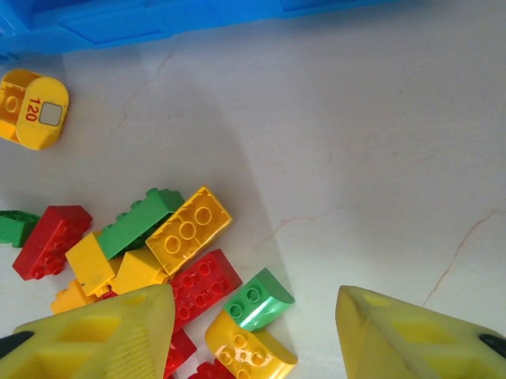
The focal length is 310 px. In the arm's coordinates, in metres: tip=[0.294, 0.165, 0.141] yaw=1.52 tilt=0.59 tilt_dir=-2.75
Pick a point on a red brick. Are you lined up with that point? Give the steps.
Red brick: pixel (201, 287)
Going straight down, the gripper lands at: (305, 248)
Offset right in the image ≈ -0.071 m
Offset up in the image ≈ -0.028 m
Image right, in the arm's axes = (cos(yaw), sin(yaw)) = (cos(1.52), sin(1.52)) = (0.051, 0.999)
Image up, in the arm's axes = (-sin(yaw), cos(yaw)) = (-0.999, 0.051)
Move = offset right × image right + offset up × image up = -0.071 × (0.051, 0.999) + (-0.028) × (-0.999, 0.051) = (0.024, -0.072) m
New position = tip + move = (0.294, 0.165) + (0.024, -0.072) = (0.318, 0.093) m
Length of the move = √(0.024² + (-0.072)²) = 0.076 m
Lined up (within 0.02 m)? 0.076 ≥ 0.02, so no
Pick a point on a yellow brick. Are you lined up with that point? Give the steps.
Yellow brick: pixel (188, 230)
Going straight down, the gripper lands at: (305, 248)
Offset right in the image ≈ -0.080 m
Offset up in the image ≈ 0.012 m
Image right, in the arm's axes = (cos(yaw), sin(yaw)) = (cos(1.52), sin(1.52)) = (0.051, 0.999)
Image up, in the arm's axes = (-sin(yaw), cos(yaw)) = (-0.999, 0.051)
Move = offset right × image right + offset up × image up = -0.080 × (0.051, 0.999) + 0.012 × (-0.999, 0.051) = (-0.016, -0.079) m
New position = tip + move = (0.294, 0.165) + (-0.016, -0.079) = (0.278, 0.086) m
Length of the move = √((-0.016)² + (-0.079)²) = 0.081 m
Lined up (within 0.02 m)? 0.081 ≥ 0.02, so no
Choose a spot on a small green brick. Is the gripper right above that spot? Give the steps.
Small green brick: pixel (257, 301)
Going straight down, the gripper lands at: (305, 248)
Offset right in the image ≈ -0.026 m
Offset up in the image ≈ -0.030 m
Image right, in the arm's axes = (cos(yaw), sin(yaw)) = (cos(1.52), sin(1.52)) = (0.051, 0.999)
Image up, in the arm's axes = (-sin(yaw), cos(yaw)) = (-0.999, 0.051)
Move = offset right × image right + offset up × image up = -0.026 × (0.051, 0.999) + (-0.030) × (-0.999, 0.051) = (0.029, -0.028) m
New position = tip + move = (0.294, 0.165) + (0.029, -0.028) = (0.323, 0.137) m
Length of the move = √(0.029² + (-0.028)²) = 0.040 m
Lined up (within 0.02 m)? 0.040 ≥ 0.02, so no
